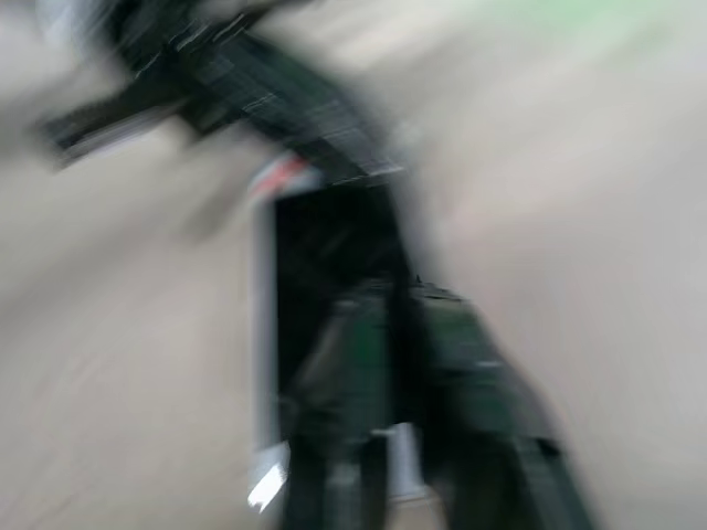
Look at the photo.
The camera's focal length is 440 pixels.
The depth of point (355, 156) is 11.5 cm.
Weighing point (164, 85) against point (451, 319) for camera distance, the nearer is point (451, 319).
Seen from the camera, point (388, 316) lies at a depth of 7.9 cm.
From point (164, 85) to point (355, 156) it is 6.3 cm.
